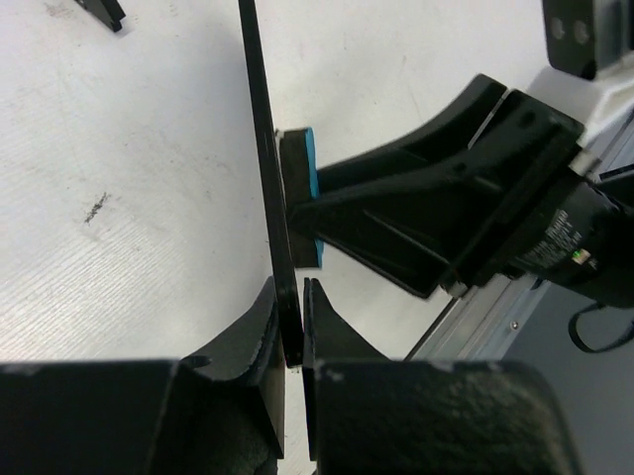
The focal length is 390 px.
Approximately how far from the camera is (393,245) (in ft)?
0.639

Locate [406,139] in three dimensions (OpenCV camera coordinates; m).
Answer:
(0.051, -0.057, 0.215)

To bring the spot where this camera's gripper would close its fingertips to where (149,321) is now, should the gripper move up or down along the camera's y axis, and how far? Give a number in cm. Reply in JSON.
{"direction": "down", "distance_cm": 4.5}

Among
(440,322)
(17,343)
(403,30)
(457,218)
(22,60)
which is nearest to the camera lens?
(457,218)

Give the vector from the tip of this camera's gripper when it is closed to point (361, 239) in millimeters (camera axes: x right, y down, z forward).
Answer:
(28, -18, 46)

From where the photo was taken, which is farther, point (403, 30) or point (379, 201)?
point (403, 30)

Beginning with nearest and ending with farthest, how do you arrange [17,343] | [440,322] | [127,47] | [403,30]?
[17,343] < [127,47] < [440,322] < [403,30]

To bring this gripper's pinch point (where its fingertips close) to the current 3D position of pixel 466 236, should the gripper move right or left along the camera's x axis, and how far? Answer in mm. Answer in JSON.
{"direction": "right", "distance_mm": 77}

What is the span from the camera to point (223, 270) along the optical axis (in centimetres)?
33.3

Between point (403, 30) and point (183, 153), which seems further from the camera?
point (403, 30)

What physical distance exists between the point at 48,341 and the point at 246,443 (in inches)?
11.15

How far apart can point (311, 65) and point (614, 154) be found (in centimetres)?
50.3

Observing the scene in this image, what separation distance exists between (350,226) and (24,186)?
25.3cm

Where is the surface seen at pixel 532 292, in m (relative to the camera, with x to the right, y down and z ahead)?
(0.270, 0.063, 0.480)

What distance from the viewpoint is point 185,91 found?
0.347 m

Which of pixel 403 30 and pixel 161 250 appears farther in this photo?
pixel 403 30

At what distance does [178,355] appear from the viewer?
0.307 metres

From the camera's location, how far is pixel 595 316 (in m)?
0.516

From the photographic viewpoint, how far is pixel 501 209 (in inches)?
6.82

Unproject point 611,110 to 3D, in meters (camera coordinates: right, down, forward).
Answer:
(0.123, -0.055, 0.160)

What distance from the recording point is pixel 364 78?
430 millimetres

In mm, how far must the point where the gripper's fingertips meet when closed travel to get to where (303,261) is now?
59

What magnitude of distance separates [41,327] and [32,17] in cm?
24.5

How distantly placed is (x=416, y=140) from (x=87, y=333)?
26.5 cm

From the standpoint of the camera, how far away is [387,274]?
0.645 ft

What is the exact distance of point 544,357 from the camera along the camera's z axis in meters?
0.469

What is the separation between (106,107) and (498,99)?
0.295 m
